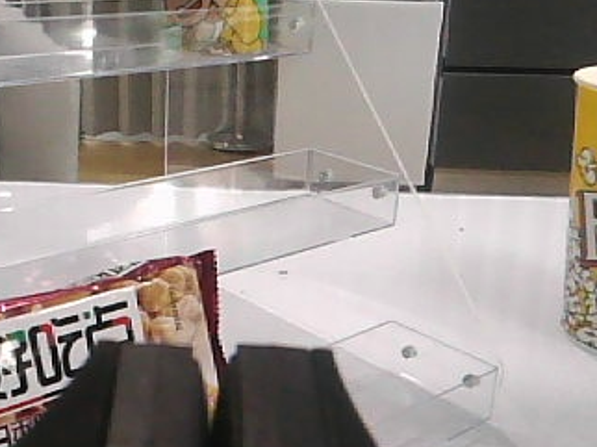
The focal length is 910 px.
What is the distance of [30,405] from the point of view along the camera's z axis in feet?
1.112

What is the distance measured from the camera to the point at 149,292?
1.244 feet

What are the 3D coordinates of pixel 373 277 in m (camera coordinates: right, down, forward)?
(0.059, 0.043, 0.736)

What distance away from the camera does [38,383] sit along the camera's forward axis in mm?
342

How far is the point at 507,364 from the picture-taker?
0.604m

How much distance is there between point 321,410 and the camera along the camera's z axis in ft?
0.329

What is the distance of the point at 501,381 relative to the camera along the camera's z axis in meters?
0.583

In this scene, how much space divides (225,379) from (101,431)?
0.059ft

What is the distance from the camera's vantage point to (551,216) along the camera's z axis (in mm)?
905

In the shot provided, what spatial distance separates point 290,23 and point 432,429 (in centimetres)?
25.1

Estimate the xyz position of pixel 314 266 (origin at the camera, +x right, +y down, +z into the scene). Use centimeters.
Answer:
(1.3, 3.5, 75.1)

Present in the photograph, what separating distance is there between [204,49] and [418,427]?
244 mm

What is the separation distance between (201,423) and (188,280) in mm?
300

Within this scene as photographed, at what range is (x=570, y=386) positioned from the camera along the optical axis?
581 mm

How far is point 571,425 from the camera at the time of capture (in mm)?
538

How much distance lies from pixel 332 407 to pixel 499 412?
46.8 centimetres

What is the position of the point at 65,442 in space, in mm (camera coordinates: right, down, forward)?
(-23, 22, 89)
